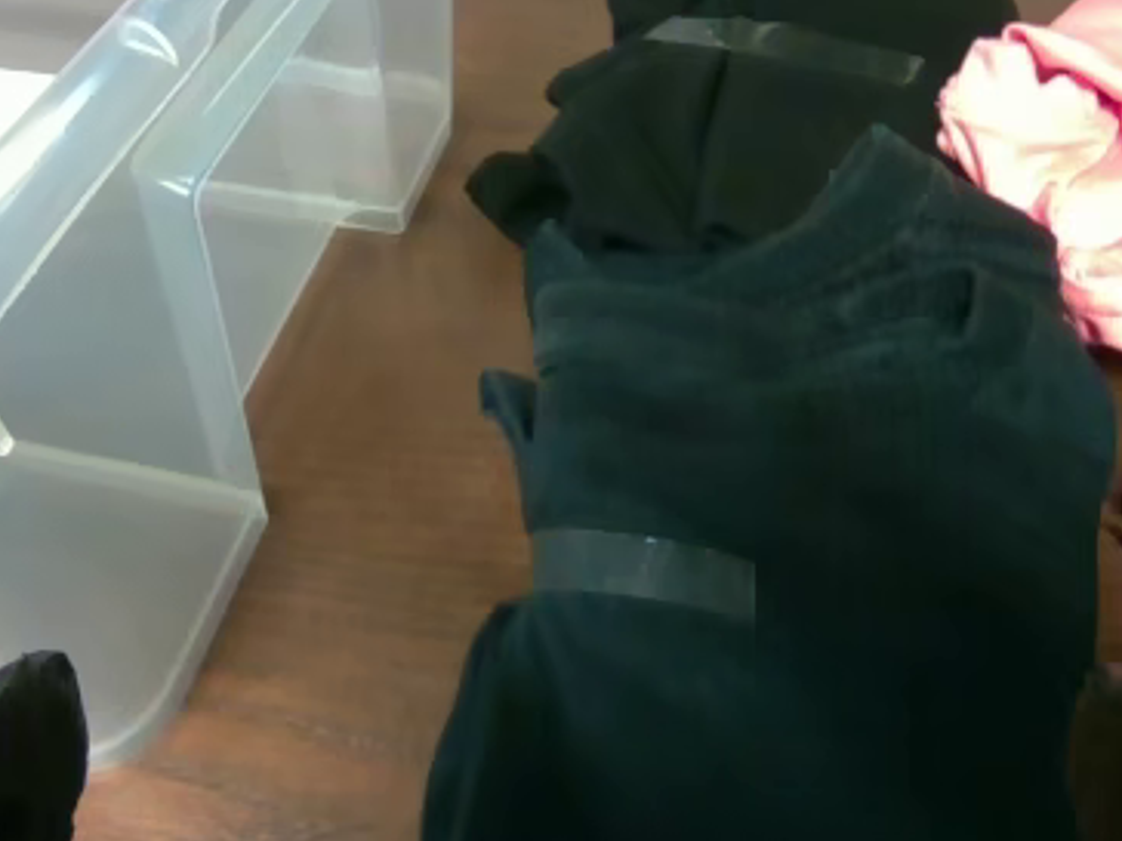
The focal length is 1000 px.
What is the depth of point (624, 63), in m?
0.29
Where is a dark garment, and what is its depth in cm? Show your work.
Pixel: (830, 503)
Opposite edges: (528, 525), (1092, 547)
Span in pixels = sqrt((1092 - 528)^2 + (547 - 525)^2) = 564 px
Real span: about 12.1 cm
Depth = focal length * real span / span in pixels = 1000 * 12.1 / 564 = 21.5 cm
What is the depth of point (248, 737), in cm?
21.4
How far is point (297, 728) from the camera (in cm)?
21.5
